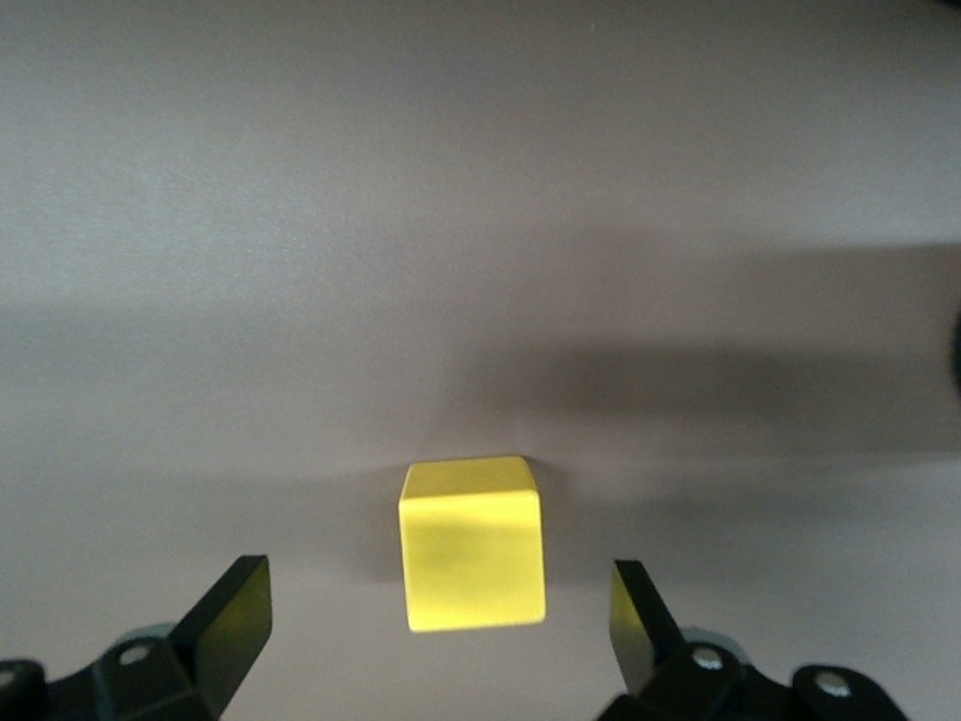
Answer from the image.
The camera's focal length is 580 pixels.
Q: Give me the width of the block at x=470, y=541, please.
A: ~0.050 m
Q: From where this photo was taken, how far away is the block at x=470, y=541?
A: ~0.207 m
